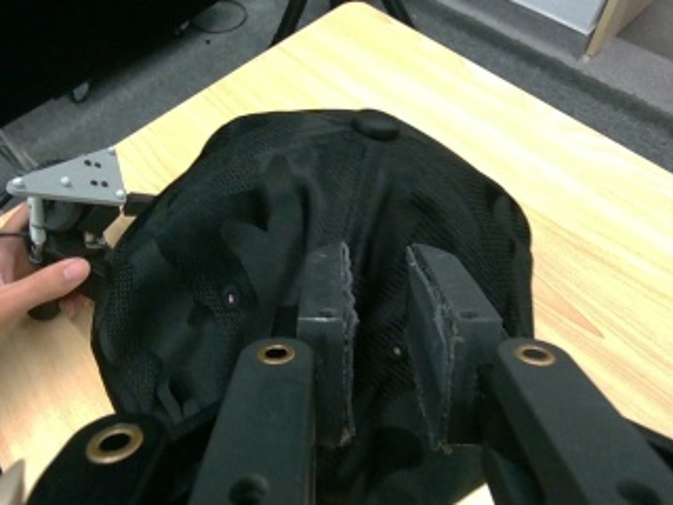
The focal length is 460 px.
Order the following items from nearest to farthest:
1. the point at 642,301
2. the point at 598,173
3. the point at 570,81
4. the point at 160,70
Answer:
the point at 642,301, the point at 598,173, the point at 570,81, the point at 160,70

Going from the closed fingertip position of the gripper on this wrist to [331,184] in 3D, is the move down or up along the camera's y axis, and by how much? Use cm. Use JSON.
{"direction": "up", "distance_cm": 2.6}

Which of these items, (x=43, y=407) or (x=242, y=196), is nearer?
(x=242, y=196)

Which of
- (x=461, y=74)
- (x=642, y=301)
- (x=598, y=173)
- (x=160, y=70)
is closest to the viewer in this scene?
(x=642, y=301)

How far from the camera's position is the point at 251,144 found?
149mm

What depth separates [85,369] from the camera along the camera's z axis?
384mm

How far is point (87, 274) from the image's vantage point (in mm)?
337

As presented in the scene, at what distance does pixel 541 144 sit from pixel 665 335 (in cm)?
21.2

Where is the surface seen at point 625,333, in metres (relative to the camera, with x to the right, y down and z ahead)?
(0.228, 0.064, 0.358)

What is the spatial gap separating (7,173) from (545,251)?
155.5cm

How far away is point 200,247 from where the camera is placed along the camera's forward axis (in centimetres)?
14.4

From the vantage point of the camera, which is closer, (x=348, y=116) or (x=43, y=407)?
(x=348, y=116)

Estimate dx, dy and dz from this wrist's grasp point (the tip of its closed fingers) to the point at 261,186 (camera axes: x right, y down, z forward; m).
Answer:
(-0.031, -0.026, 0.023)

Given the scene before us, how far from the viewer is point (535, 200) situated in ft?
1.407

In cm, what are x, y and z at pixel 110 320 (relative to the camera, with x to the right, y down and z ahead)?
(-7.6, 2.3, 15.3)

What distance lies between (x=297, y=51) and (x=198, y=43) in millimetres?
1253

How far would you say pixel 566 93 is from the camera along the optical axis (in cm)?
133.0

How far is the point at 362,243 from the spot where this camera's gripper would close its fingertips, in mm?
13

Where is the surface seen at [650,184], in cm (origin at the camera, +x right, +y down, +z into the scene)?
(29.6, -6.4, 42.7)

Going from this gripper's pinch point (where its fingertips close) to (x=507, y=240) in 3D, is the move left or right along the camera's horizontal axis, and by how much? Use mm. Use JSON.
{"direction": "right", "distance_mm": 49}

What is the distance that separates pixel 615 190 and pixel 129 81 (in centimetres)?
157.9

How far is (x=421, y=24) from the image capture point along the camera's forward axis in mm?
1559

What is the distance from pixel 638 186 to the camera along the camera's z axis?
16.81 inches

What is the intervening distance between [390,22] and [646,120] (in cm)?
103.0

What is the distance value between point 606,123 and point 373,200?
1395 mm

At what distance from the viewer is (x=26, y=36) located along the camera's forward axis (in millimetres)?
1275

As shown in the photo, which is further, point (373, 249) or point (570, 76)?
point (570, 76)
